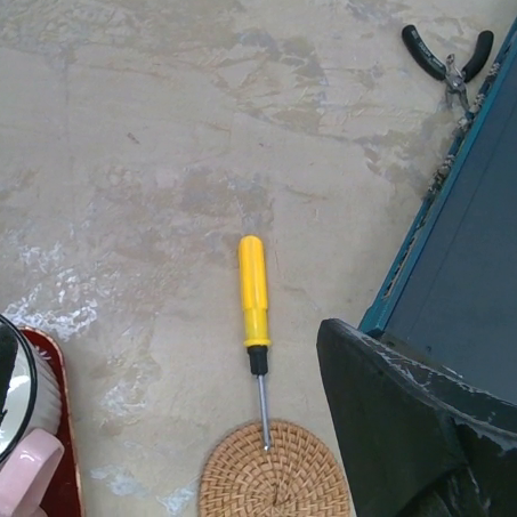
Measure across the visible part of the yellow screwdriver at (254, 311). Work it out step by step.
Actual size ≈ 14.1 cm
Opposite edges: (250, 235), (262, 440)
Apparent size = √((262 - 250)² + (440 - 235)²) = 205 px
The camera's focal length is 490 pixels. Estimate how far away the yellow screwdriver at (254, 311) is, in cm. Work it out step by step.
Distance from the camera = focal length · actual size / apparent size = 490 · 14.1 / 205 = 33.7 cm
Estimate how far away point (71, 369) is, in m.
0.334
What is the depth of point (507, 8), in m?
0.474
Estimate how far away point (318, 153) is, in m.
0.405
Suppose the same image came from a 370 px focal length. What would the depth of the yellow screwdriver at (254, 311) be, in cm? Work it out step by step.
Distance from the camera = focal length · actual size / apparent size = 370 · 14.1 / 205 = 25.4 cm
